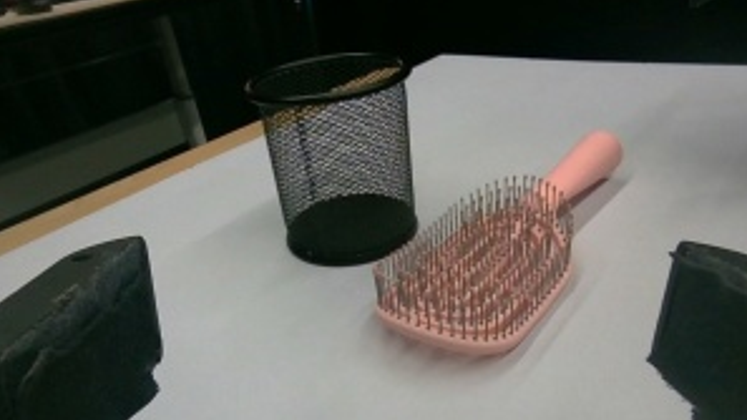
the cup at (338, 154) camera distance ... 28.2 centimetres.
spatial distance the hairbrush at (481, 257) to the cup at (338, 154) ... 9.0 centimetres.
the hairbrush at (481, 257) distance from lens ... 27.3 centimetres.
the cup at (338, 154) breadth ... 7.5 centimetres.
